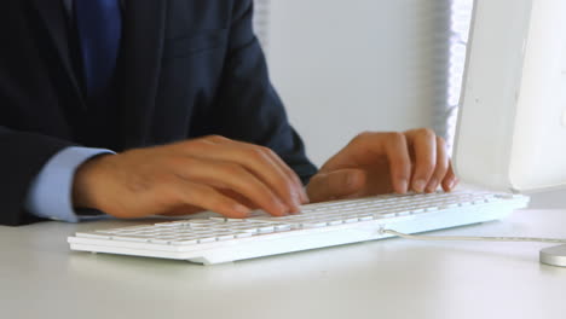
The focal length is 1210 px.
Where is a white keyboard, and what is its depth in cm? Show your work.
Position in the image: (300, 228)
Opposite edges: (71, 247), (525, 203)
Apparent size = sqrt((525 - 71)^2 + (247 - 203)^2) = 456 px
True size ≈ 36.0 cm
Distance from the camera = focal length * true size / apparent size = 1210 * 36.0 / 456 = 95.5 cm
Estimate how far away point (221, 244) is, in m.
0.891
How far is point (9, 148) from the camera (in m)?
1.127
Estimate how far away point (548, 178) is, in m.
0.945
